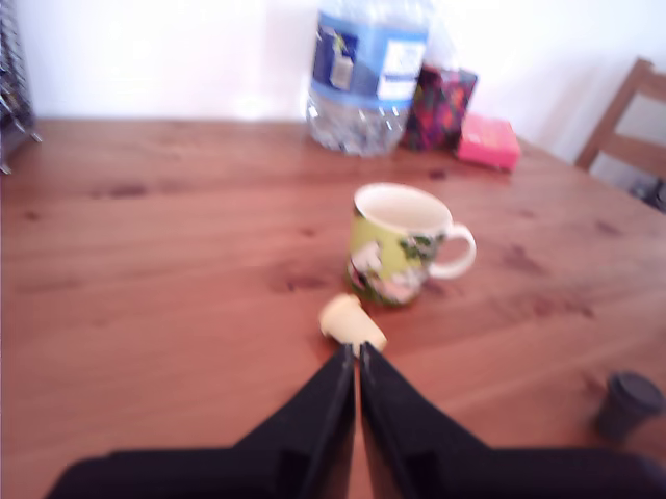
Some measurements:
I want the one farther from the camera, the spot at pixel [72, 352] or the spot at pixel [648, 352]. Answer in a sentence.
In terms of distance to the camera, between the spot at pixel [72, 352] and the spot at pixel [648, 352] the larger belongs to the spot at pixel [648, 352].
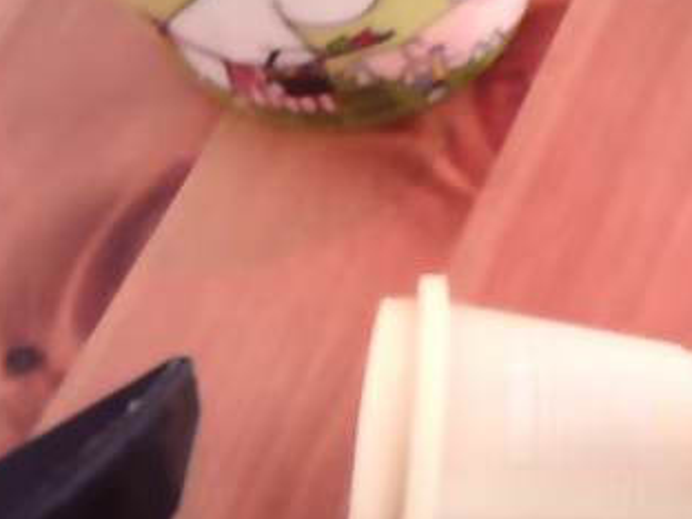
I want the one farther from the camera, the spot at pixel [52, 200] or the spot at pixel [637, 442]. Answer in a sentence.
In terms of distance to the camera, between the spot at pixel [52, 200] and the spot at pixel [637, 442] the larger belongs to the spot at pixel [52, 200].
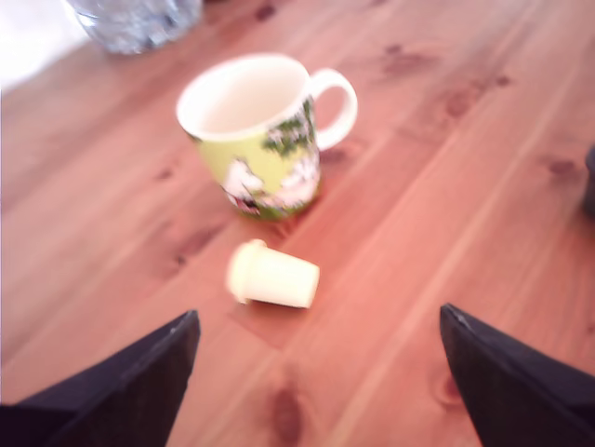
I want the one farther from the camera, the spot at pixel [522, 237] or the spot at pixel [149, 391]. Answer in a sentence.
In terms of distance to the camera, between the spot at pixel [522, 237] and the spot at pixel [149, 391] the larger belongs to the spot at pixel [522, 237].
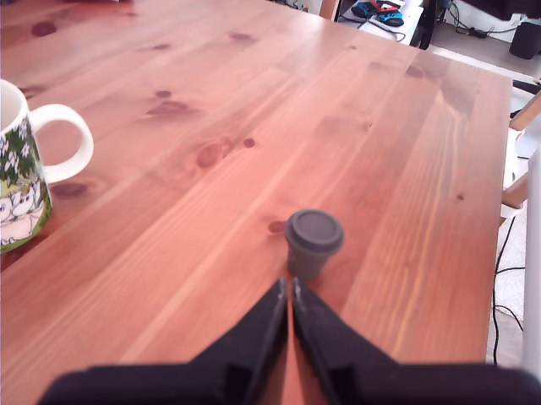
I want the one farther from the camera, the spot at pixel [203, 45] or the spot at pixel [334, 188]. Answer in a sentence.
In terms of distance to the camera, between the spot at pixel [203, 45] and the spot at pixel [334, 188] the larger belongs to the spot at pixel [203, 45].
